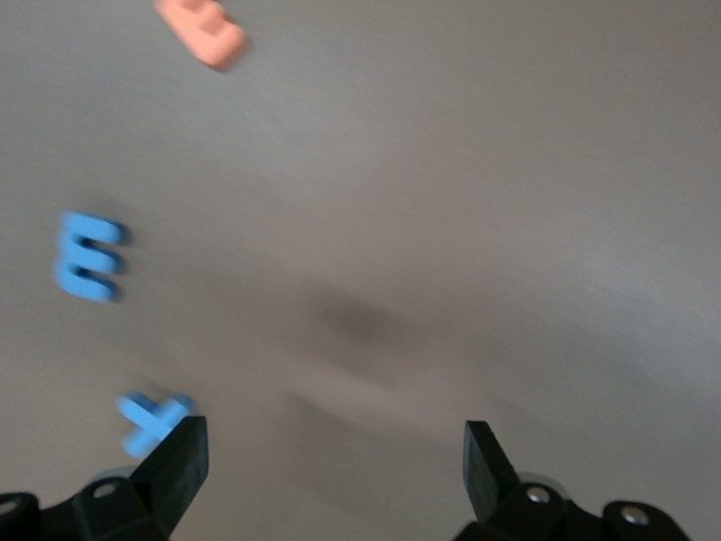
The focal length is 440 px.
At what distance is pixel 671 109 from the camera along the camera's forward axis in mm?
177

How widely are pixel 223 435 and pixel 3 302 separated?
0.403 ft

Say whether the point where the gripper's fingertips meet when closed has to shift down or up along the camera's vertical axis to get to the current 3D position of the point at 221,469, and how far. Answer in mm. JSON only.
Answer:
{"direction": "down", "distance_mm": 33}

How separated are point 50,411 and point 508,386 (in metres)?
0.223

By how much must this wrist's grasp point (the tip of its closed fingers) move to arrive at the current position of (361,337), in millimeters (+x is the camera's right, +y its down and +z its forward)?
(9, -34, 35)

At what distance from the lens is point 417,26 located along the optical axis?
17.8 cm

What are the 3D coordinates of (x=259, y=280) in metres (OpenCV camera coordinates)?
(-0.047, 0.002, 0.198)

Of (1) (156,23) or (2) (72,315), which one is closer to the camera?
(1) (156,23)

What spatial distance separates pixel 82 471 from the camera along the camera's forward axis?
21.8cm

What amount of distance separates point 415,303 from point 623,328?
92 mm

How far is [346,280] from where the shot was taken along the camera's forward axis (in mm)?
195

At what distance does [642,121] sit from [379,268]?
0.125 m

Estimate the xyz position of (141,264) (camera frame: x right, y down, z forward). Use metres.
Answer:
(-0.103, -0.005, 0.200)

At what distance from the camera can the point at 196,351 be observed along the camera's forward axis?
0.672ft

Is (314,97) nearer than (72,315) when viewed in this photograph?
Yes

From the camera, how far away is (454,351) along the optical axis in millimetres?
197

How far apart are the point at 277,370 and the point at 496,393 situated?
10.1 centimetres

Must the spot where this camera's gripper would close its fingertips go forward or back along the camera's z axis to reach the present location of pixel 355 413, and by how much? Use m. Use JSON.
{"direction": "forward", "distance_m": 0.040}

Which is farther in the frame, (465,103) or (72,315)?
(72,315)

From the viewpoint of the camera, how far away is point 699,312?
0.188 m

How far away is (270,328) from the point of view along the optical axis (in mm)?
201

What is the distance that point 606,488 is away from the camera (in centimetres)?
20.3

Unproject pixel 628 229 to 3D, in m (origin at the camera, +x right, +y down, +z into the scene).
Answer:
(0.113, -0.020, 0.185)

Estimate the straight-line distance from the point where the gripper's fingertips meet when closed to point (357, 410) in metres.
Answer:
0.041

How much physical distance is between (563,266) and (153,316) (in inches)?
7.37
